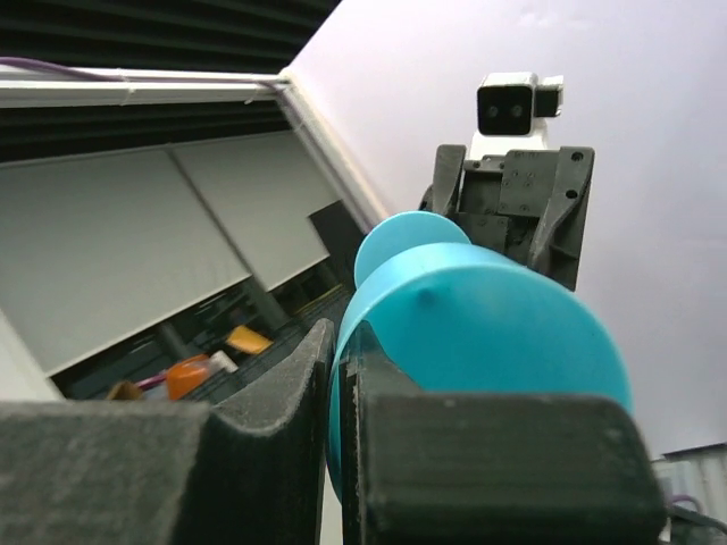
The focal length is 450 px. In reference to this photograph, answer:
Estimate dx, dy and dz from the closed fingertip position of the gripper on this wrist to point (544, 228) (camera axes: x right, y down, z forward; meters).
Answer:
(0.118, -0.046, 0.122)

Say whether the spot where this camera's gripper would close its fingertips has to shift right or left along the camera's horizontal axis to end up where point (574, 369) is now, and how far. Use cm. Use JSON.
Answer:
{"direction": "right", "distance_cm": 7.0}

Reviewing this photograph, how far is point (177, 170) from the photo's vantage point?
3.04 metres

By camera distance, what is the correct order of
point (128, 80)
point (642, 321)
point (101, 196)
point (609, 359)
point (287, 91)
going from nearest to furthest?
point (609, 359)
point (128, 80)
point (642, 321)
point (287, 91)
point (101, 196)

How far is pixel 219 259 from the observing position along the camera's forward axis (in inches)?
116.84

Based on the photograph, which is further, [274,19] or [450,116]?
[274,19]

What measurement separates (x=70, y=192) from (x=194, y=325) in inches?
39.51

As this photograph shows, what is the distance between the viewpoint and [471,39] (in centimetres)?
67.0

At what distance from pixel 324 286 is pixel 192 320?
1160mm

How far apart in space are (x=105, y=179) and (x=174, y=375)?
49.74 inches

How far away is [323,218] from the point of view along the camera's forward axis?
0.96 m

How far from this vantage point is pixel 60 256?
7.523 feet

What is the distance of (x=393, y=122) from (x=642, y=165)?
15.22 inches

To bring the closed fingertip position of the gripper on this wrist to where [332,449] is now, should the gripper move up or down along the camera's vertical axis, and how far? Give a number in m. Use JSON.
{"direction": "down", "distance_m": 0.028}

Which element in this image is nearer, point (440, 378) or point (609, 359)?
point (609, 359)

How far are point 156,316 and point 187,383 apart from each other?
1.508ft

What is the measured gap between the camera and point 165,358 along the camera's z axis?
2479 millimetres

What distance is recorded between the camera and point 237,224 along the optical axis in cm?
319.5

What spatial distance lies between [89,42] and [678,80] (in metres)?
2.28

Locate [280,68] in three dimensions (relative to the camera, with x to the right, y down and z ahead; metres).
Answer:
(-0.583, -1.438, 3.070)

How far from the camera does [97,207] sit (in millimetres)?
2534

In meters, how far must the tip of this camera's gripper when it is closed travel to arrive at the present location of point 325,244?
0.81

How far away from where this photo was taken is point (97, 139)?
260.5 centimetres

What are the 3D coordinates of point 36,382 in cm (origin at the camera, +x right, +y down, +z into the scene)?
(-145.7, 46.8, 196.4)

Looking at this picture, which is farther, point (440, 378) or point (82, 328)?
point (82, 328)

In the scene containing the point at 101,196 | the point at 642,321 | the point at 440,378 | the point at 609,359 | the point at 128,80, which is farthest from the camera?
the point at 101,196

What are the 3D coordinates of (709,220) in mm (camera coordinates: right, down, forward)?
(470, -76, 602)
